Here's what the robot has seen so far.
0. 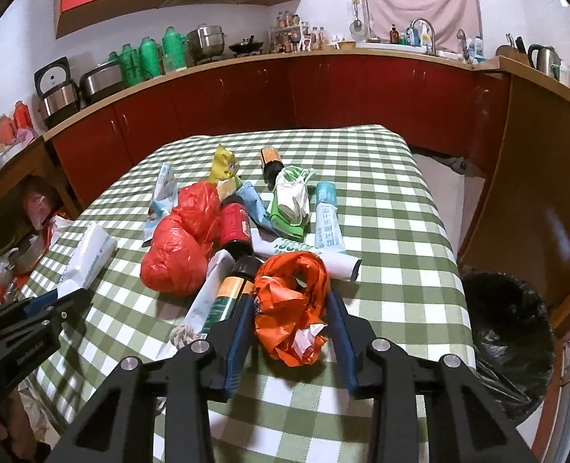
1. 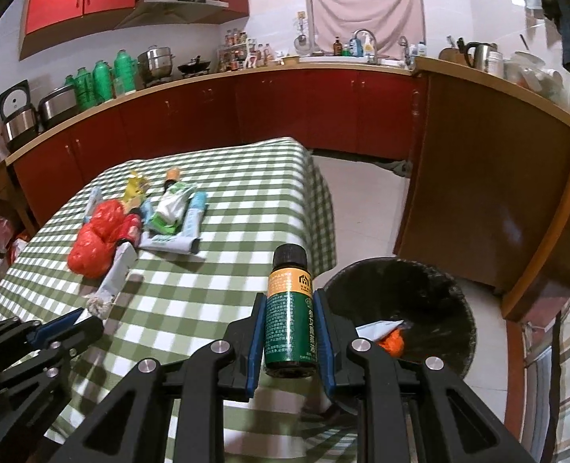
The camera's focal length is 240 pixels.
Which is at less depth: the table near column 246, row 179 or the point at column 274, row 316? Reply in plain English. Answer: Comparing how far the table near column 246, row 179 and the point at column 274, row 316 are from the camera, the nearer is the point at column 274, row 316.
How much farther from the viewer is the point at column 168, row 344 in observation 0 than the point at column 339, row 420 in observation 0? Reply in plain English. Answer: The distance from the camera to the point at column 168, row 344 in observation 0 exceeds that to the point at column 339, row 420 in observation 0 by 0.041 m.
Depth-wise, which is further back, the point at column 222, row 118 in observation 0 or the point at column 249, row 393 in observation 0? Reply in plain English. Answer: Of the point at column 222, row 118 in observation 0 and the point at column 249, row 393 in observation 0, the more distant from the viewpoint is the point at column 222, row 118 in observation 0.
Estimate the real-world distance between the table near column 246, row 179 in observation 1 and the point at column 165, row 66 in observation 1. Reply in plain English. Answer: The actual distance between the table near column 246, row 179 in observation 1 and the point at column 165, row 66 in observation 1 is close to 1.783 m.
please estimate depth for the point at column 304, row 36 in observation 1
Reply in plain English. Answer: Relative to the camera, the point at column 304, row 36 in observation 1 sits at a depth of 1.764 m.
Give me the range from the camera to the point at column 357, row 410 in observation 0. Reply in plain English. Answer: The point at column 357, row 410 in observation 0 appears at a camera distance of 0.091 m.
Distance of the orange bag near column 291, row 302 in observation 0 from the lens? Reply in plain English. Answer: The range from the camera to the orange bag near column 291, row 302 in observation 0 is 0.106 m.
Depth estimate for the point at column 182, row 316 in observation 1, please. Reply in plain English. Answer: The distance between the lens and the point at column 182, row 316 in observation 1 is 0.157 m.
